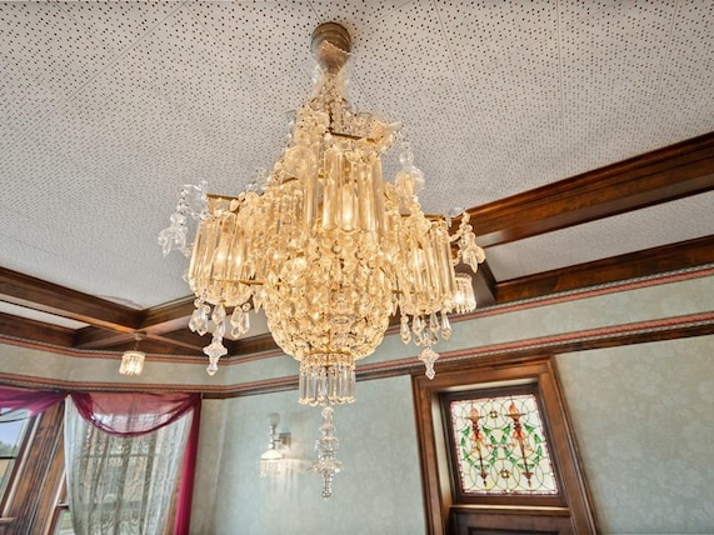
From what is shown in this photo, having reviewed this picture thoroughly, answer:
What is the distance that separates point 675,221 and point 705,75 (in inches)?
47.2

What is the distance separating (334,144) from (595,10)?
32.9 inches

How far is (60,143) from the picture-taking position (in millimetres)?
1459

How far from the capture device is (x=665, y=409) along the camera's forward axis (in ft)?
7.23

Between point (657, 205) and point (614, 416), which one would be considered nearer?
point (657, 205)

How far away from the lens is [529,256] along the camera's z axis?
2557 mm

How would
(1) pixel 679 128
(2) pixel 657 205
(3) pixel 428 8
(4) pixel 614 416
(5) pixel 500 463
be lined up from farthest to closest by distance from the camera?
(5) pixel 500 463
(4) pixel 614 416
(2) pixel 657 205
(1) pixel 679 128
(3) pixel 428 8

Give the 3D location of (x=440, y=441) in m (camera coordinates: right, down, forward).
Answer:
(0.65, 1.36, 2.89)

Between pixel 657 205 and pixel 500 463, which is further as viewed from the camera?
pixel 500 463

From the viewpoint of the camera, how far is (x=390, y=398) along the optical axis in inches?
122

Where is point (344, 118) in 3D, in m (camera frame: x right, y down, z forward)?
(-0.04, -0.49, 1.22)

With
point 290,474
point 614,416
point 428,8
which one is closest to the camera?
point 428,8

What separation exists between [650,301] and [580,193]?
125 cm

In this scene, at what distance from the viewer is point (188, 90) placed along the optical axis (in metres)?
1.26

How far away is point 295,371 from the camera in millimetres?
3655

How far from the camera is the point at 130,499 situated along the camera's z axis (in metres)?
3.49

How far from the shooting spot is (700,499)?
79.3 inches

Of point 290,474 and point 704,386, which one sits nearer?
point 704,386

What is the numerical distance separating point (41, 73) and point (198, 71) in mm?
494

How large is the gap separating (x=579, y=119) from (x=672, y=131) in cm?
42

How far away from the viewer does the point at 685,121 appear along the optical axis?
144cm

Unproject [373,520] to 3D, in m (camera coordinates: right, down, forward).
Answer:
(0.12, 1.90, 2.79)

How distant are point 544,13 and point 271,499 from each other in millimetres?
3835
